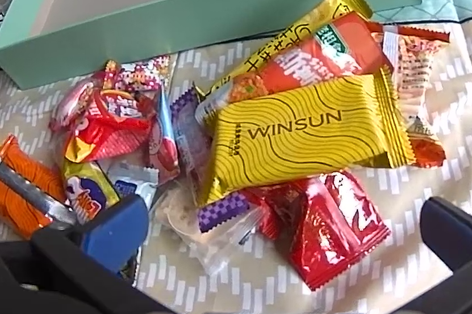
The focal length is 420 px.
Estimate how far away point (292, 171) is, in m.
0.210
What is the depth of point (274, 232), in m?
0.243
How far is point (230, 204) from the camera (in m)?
0.233
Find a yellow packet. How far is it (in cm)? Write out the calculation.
Pixel: (331, 126)
Opposite edges: (212, 153), (399, 116)
Size in pixels = sqrt((399 - 212)^2 + (153 - 116)^2) = 191 px
True size: about 10.3 cm
Distance from the camera = focal length * true size / size in pixels = 420 * 10.3 / 191 = 22.6 cm
